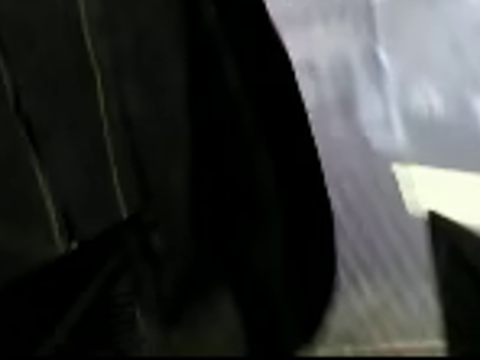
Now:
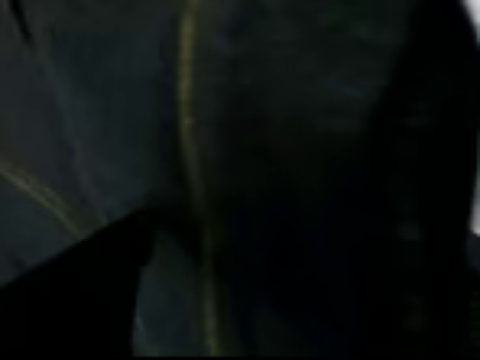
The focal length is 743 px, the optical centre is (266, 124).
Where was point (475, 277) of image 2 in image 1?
on the gripper
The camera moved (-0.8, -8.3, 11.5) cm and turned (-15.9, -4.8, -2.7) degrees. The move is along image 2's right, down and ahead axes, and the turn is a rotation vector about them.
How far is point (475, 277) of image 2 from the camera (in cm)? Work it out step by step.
Same point in image 1: it moves with the camera, so can't triangulate
Depth by eye ≈ 13.3 cm
